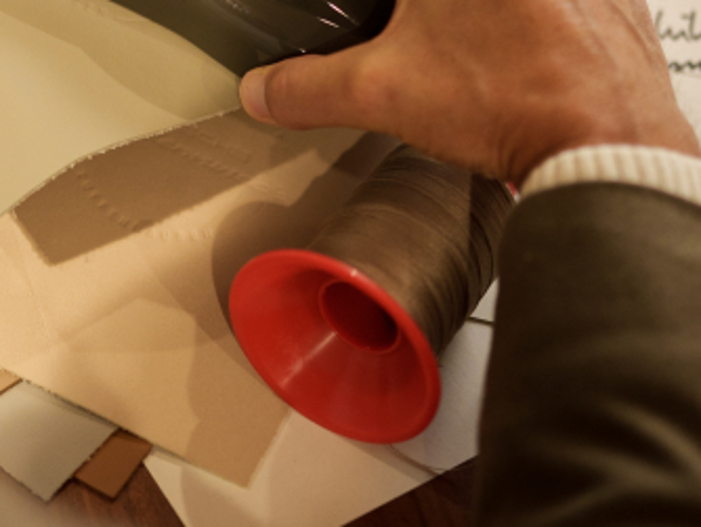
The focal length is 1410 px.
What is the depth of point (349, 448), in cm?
41.9
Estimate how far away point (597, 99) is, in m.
0.381
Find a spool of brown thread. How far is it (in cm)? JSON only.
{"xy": [374, 297], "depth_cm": 38.4}
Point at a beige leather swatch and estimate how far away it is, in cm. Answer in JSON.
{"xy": [120, 278], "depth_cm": 44.0}
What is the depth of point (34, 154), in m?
0.433
